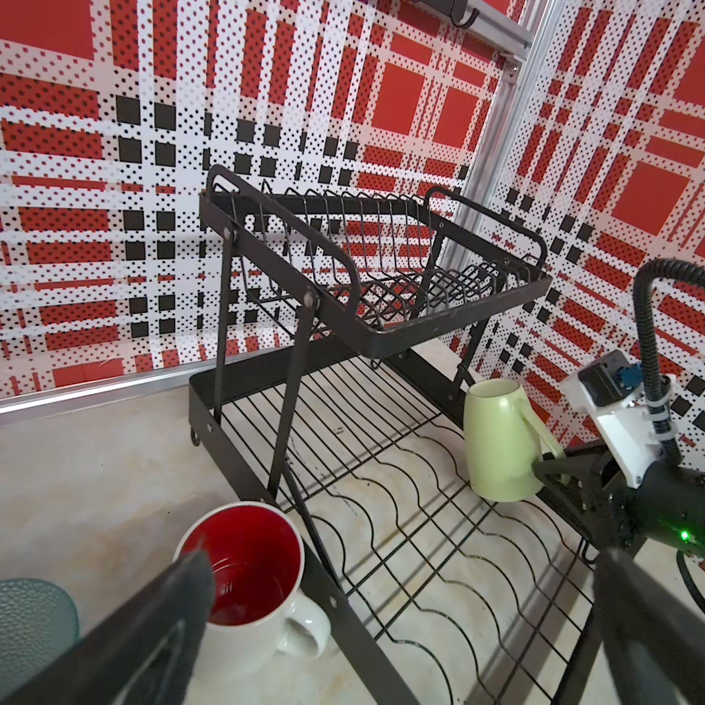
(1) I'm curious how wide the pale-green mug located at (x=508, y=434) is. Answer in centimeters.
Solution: 8.8
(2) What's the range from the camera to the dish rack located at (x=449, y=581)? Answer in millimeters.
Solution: 380
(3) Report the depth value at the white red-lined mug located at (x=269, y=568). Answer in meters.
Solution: 0.319
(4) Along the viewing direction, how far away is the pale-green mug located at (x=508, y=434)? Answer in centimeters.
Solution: 40.5
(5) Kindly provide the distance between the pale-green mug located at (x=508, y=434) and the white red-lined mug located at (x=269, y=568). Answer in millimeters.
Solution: 247
